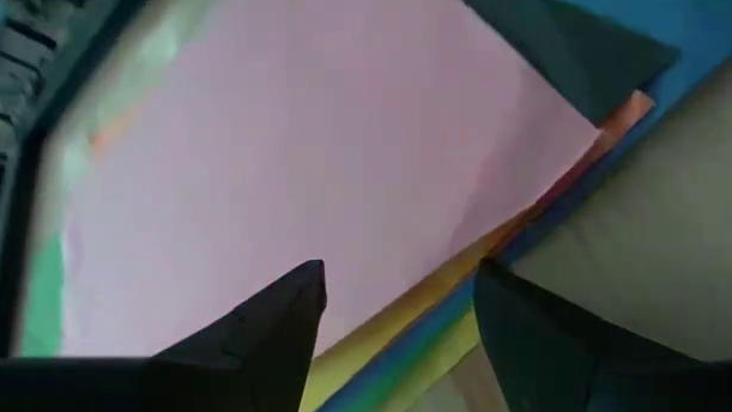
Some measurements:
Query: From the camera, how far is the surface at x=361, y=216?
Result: 5.6in
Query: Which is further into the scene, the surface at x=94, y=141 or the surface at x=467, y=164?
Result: the surface at x=94, y=141
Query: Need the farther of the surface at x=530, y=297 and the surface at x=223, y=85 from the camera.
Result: the surface at x=223, y=85
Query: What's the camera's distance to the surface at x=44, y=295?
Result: 12.5in
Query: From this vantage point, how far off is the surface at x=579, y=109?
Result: 4.2in
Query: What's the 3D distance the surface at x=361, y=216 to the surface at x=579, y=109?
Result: 3.0in
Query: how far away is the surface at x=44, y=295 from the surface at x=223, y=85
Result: 9.8in
